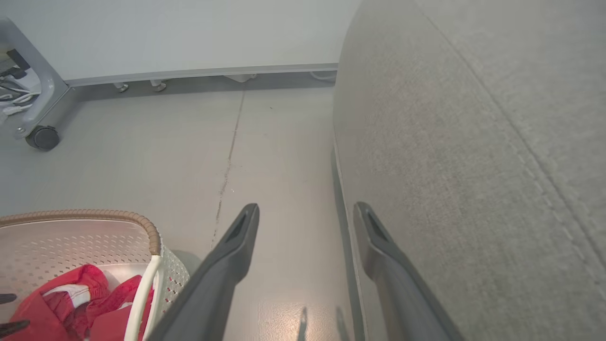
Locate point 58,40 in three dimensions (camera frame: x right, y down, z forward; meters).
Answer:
(-0.554, -0.297, 0.506)

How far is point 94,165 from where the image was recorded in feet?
1.906

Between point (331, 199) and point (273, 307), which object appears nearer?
point (273, 307)

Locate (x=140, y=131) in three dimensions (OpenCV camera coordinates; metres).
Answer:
(-0.437, -0.105, 0.634)

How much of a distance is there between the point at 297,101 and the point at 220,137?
24.0cm

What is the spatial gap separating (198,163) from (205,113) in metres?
0.187

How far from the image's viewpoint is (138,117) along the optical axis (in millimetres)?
664

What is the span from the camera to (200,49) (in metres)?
0.564

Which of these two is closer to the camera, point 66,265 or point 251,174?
point 66,265

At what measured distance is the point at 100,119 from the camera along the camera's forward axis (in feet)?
2.158

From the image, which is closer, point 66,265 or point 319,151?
point 66,265

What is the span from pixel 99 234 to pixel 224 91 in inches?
20.76

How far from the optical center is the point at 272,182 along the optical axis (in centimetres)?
51.4

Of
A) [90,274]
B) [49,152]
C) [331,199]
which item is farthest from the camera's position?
[49,152]

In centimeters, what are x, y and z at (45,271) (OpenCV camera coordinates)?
(-38.8, 15.4, 33.8)

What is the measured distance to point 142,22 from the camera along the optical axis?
501 mm

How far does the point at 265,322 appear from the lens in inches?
14.09

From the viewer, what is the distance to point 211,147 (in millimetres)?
591

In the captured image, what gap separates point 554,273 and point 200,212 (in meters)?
0.500

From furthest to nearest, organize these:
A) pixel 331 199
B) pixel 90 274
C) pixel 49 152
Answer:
pixel 49 152
pixel 331 199
pixel 90 274

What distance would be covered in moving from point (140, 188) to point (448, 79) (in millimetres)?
601

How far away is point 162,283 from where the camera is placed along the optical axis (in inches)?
9.93

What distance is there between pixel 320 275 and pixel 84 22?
71.2cm
